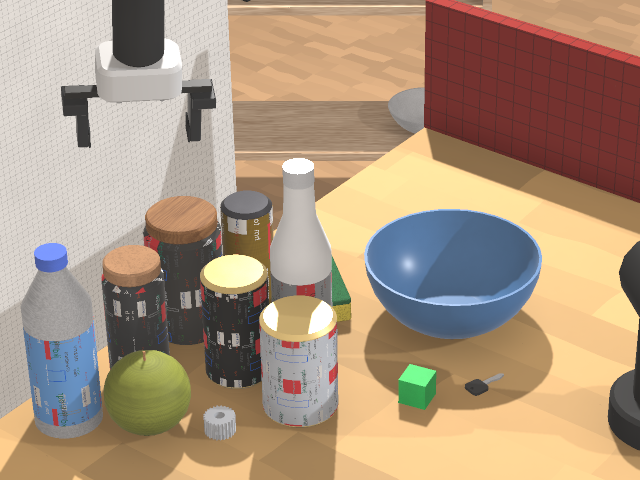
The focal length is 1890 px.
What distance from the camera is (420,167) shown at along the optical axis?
2244mm

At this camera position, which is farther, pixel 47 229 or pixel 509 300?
pixel 47 229

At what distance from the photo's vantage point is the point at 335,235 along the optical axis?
2.12m

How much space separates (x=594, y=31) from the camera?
4.39m

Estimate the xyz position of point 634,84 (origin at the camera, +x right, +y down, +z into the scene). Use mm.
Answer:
(352, -174, 2118)

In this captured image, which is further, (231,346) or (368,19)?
(368,19)

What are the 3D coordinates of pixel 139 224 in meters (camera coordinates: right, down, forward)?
(-0.235, -0.020, 2.465)

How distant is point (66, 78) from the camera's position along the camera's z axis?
88.92 inches

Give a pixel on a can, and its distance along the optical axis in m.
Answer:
(233, 319), 1.834 m

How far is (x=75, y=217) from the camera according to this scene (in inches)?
92.76

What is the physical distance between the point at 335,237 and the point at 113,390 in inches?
16.41

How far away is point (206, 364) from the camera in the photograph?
1.89 metres

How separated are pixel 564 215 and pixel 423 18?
2371 millimetres

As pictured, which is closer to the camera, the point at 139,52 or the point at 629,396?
the point at 139,52

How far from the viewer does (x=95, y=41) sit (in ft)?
7.48

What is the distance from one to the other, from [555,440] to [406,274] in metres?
0.29

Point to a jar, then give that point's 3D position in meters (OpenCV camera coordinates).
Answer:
(134, 302), at (-0.178, 0.060, 1.822)

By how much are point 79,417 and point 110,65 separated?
45.8 centimetres

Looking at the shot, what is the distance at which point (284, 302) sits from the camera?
1.82 m
